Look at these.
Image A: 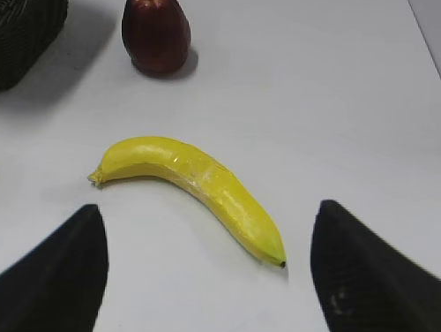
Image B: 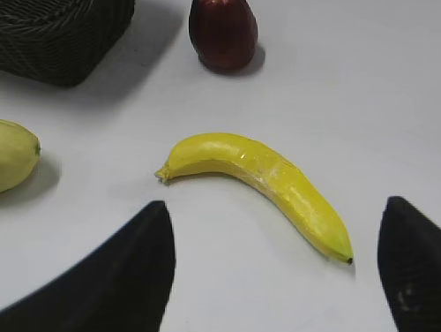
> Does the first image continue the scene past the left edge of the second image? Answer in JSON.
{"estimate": "no"}
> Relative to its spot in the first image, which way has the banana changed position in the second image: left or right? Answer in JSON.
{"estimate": "right"}
